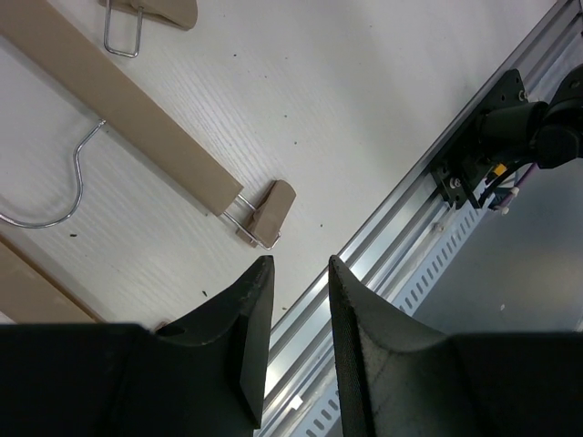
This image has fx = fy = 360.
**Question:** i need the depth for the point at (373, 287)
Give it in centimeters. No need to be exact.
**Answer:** Roughly 36 cm.

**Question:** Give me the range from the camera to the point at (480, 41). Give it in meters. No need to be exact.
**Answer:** Roughly 0.42 m.

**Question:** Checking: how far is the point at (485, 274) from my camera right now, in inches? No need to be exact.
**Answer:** Roughly 18 in.

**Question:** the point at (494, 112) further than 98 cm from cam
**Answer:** No.

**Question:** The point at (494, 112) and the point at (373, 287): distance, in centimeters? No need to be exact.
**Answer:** Roughly 24 cm.

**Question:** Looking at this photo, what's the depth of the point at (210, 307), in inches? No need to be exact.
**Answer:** Roughly 4 in.

